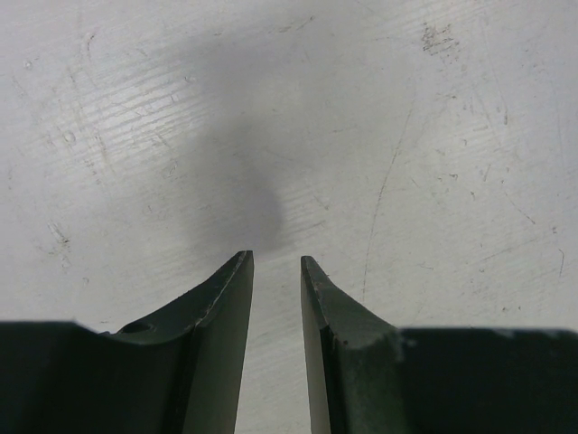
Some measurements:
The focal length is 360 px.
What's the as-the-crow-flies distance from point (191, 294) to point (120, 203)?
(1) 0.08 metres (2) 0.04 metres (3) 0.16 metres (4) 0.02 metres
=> (1)
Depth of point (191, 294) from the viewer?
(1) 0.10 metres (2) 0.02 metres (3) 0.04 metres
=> (1)
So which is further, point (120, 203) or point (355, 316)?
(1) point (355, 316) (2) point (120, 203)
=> (2)
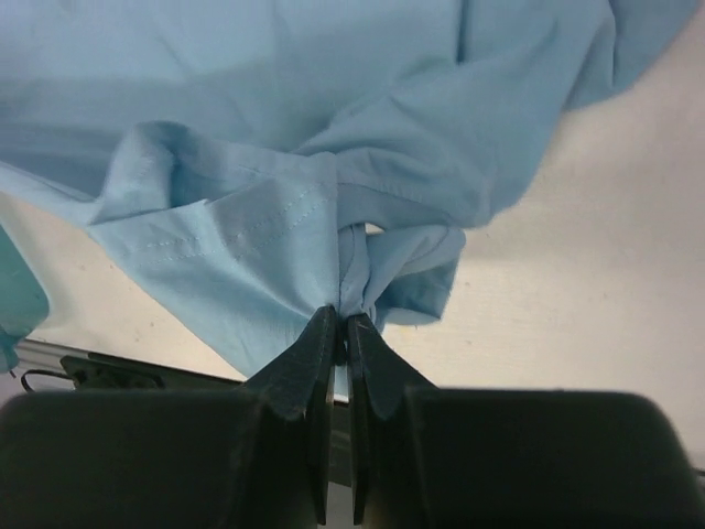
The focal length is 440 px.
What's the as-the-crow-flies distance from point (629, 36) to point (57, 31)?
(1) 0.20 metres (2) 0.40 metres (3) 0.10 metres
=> (2)
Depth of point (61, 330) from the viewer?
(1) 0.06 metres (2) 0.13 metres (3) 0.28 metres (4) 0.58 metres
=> (4)
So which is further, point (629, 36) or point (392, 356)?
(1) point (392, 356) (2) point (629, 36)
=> (2)
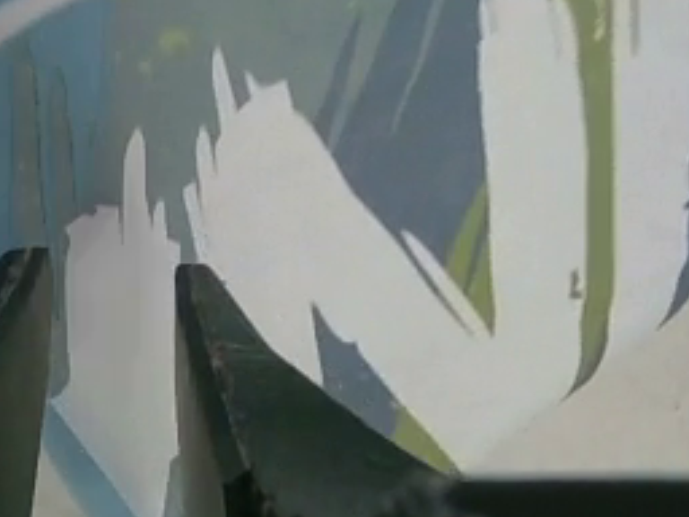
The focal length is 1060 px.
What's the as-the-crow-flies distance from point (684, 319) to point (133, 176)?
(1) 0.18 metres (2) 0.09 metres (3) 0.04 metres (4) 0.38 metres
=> (1)
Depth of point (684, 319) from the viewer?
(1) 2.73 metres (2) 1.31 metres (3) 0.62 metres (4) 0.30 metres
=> (4)
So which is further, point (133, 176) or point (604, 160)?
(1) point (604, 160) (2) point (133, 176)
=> (1)
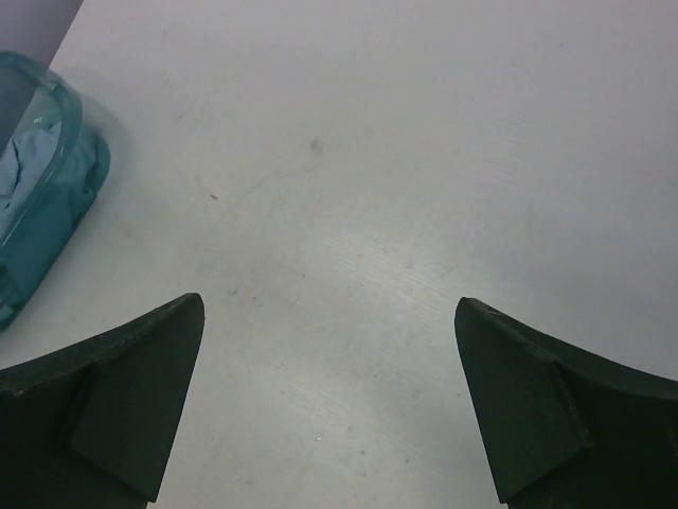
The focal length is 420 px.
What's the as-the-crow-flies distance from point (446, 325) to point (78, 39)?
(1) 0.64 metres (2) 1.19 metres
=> (1)
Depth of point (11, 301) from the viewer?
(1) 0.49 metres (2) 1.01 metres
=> (1)
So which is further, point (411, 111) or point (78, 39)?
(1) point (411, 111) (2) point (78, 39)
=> (2)
